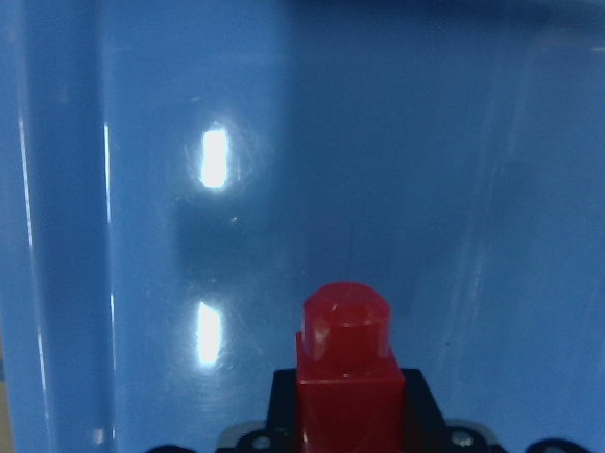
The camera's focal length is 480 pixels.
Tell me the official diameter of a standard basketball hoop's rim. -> A standard basketball rim is 18 inches, or about 46 centimetres, across on the inside.
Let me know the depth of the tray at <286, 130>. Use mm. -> The depth is 169 mm.
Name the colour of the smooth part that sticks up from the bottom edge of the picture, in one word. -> Red
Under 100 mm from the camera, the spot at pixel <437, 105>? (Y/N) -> N
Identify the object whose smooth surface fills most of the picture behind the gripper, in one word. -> Tray
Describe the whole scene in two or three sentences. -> The camera looks down at the smooth surface of a blue tray with a raised edge along the left side. Two bright light reflections shine on the left part of the surface. A red gripper part with black pieces on either side reaches in from the bottom of the picture.
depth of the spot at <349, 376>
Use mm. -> About 132 mm.
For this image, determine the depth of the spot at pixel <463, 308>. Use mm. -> Maybe 193 mm.
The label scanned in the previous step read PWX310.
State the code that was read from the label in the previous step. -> The label read PWX310.
